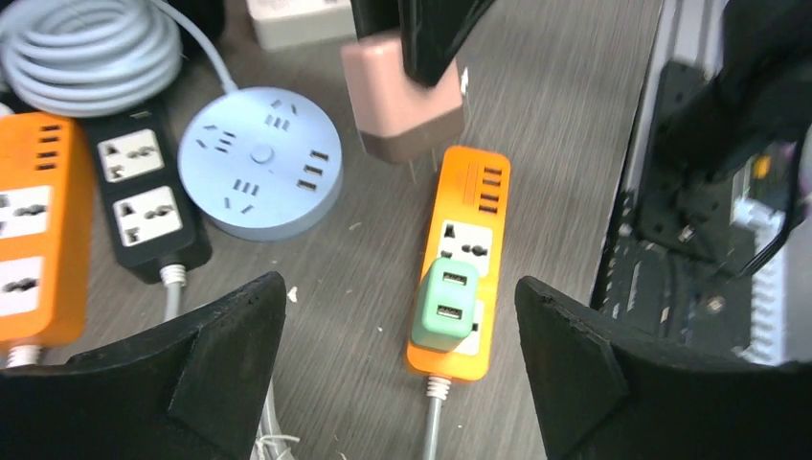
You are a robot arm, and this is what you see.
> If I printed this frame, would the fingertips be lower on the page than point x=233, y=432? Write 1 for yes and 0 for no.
0.
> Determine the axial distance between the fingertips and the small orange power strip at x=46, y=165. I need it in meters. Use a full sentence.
Depth-wise, along the approach, the small orange power strip at x=46, y=165 lies in front of the fingers by 0.124 m.
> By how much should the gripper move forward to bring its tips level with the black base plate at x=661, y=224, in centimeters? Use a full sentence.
The forward offset of the black base plate at x=661, y=224 from the gripper's fingertips along the approach axis is 12.4 cm.
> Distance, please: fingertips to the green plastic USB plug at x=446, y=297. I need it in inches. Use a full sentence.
Measured from the fingertips, the green plastic USB plug at x=446, y=297 is 2.5 in away.
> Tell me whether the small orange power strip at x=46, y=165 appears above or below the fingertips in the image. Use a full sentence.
The small orange power strip at x=46, y=165 appears above the fingertips in the image.
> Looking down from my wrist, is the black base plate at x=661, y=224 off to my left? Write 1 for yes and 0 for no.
0
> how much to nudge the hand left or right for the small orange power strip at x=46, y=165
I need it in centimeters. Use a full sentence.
The left-right offset of the small orange power strip at x=46, y=165 with respect to the end effector is 23.4 cm to the left.
